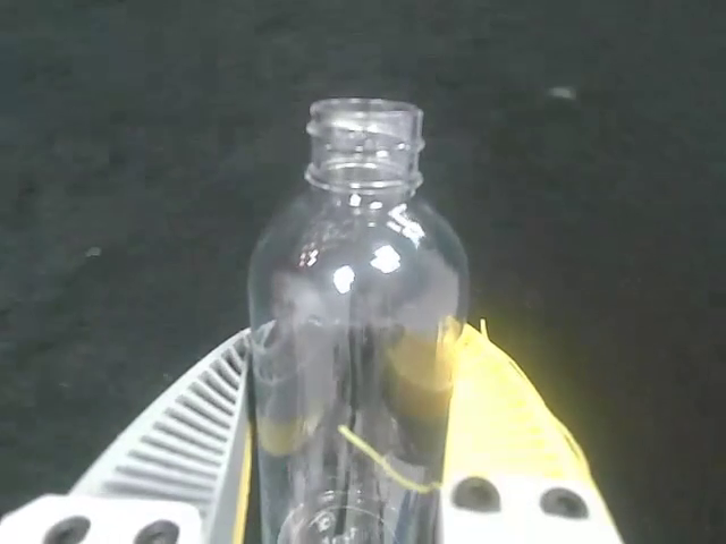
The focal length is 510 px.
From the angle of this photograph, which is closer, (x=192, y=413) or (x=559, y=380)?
(x=192, y=413)

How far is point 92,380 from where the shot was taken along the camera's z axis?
0.536ft

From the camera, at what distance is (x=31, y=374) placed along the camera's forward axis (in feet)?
0.522

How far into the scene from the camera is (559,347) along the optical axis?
0.201m

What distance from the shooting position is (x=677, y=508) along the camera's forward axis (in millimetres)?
204

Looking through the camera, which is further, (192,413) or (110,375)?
(110,375)

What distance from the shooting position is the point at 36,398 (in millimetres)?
159

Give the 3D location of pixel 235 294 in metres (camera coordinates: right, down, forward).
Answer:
(-0.039, 0.010, 0.176)

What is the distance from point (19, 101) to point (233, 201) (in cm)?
7.4

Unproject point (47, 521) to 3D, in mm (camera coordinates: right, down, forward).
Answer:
(-41, 34, 69)

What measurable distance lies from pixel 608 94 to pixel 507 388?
0.547 feet

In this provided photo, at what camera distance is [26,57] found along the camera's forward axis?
168 millimetres

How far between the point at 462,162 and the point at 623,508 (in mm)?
147

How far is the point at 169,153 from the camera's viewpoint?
0.175m

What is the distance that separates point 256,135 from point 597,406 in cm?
16.5

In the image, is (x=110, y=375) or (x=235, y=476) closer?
(x=235, y=476)

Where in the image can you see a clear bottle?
(357, 249)

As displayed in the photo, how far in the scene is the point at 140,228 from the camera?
171 millimetres
